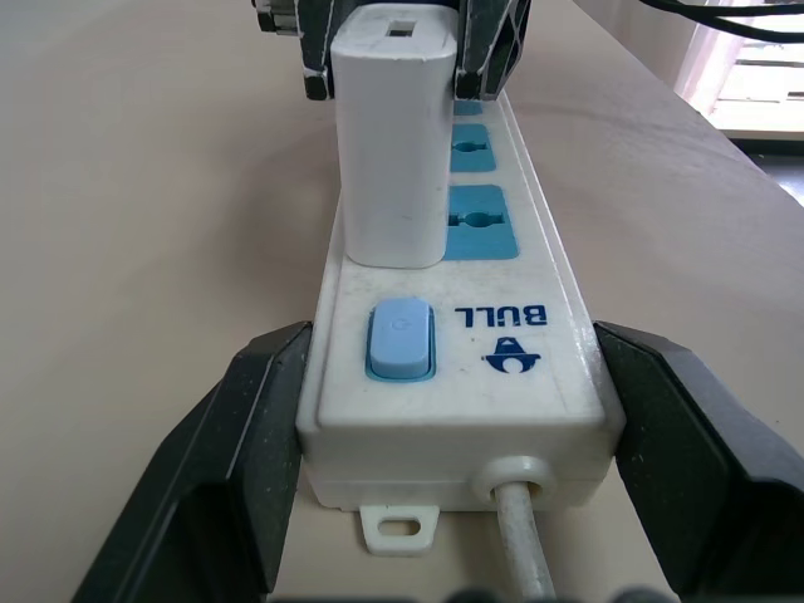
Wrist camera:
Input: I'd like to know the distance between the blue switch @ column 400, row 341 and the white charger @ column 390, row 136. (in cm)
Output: Approximately 3.8 cm
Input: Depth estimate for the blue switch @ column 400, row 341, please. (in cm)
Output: Approximately 9.3 cm
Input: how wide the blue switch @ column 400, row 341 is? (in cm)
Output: Approximately 1.2 cm
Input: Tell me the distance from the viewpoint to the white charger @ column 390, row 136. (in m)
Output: Approximately 0.090 m
